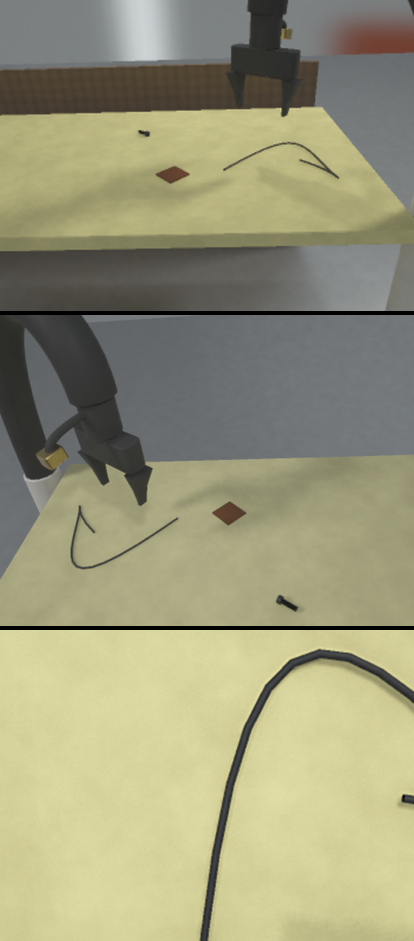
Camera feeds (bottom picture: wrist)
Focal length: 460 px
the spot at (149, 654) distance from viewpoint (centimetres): 25
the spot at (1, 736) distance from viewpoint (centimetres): 27
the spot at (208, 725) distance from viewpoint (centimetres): 26
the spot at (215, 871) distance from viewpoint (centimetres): 27
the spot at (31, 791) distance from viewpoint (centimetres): 27
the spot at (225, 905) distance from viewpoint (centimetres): 28
